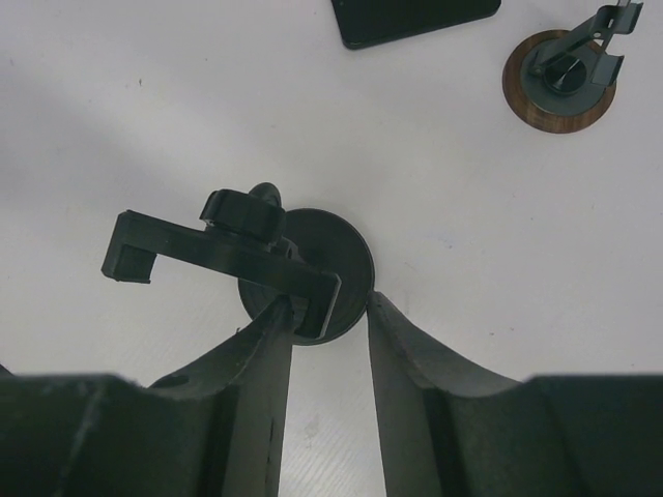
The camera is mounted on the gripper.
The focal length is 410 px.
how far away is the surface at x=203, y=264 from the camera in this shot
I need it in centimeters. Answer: approximately 12.8 centimetres
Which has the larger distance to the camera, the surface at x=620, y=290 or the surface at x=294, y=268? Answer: the surface at x=620, y=290
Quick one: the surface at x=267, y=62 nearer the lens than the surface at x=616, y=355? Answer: nope
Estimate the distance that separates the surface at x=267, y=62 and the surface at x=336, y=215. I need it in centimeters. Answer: approximately 15.9 centimetres
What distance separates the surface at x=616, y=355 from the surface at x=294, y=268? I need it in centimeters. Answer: approximately 31.2 centimetres
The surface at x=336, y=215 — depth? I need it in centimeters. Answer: approximately 33.6 centimetres
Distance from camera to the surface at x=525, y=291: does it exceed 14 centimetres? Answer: yep
